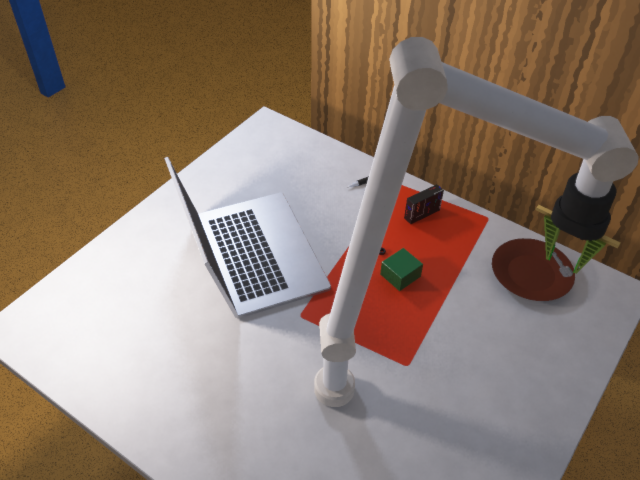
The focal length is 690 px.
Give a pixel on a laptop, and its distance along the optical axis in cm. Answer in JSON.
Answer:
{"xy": [255, 252], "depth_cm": 160.6}

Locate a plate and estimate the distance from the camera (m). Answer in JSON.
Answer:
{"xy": [531, 270], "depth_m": 1.592}

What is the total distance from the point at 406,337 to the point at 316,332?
0.626 feet

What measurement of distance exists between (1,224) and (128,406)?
5.057 ft

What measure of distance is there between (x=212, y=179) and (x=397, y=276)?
57.1 cm

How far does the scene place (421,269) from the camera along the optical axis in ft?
5.108

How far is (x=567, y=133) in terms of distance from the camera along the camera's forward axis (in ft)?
2.920

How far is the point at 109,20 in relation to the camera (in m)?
3.580

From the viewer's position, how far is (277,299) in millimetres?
1515

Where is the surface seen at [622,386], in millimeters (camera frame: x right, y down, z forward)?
(946, 458, 2169)

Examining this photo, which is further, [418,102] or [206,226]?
[206,226]

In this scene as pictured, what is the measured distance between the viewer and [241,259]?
1.589 m

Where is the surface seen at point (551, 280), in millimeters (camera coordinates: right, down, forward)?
(525, 92, 1573)

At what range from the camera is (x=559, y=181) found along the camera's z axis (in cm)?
185.4

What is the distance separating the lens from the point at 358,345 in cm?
145.2

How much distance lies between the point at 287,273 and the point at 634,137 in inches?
34.82

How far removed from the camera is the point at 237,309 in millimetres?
1495

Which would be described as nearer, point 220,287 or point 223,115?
point 220,287

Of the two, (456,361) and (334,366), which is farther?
(456,361)
